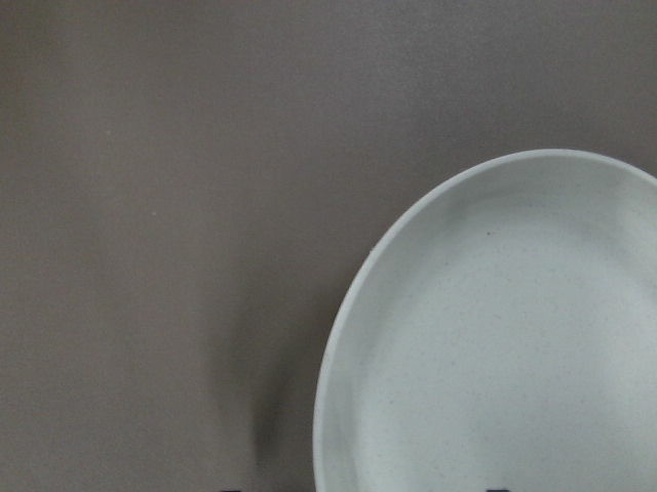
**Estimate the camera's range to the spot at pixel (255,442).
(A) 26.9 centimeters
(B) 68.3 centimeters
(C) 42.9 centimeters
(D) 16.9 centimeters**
D

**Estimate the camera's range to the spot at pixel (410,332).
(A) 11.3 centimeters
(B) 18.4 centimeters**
B

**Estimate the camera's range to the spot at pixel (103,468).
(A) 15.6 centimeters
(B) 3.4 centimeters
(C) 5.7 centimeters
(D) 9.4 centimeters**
A

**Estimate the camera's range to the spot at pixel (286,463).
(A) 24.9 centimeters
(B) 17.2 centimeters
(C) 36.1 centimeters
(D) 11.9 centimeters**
B

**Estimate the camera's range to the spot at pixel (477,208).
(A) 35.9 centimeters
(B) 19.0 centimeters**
B

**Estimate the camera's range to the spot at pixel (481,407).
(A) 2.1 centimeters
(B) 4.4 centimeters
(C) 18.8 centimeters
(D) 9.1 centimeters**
C

